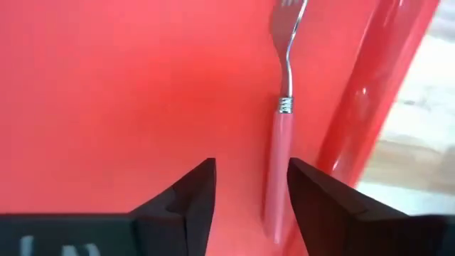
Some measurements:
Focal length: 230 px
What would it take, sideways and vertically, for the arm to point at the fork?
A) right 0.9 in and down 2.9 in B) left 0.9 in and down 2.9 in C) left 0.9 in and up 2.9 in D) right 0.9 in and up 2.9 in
D)
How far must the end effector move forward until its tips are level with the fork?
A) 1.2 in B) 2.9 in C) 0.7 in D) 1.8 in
D)
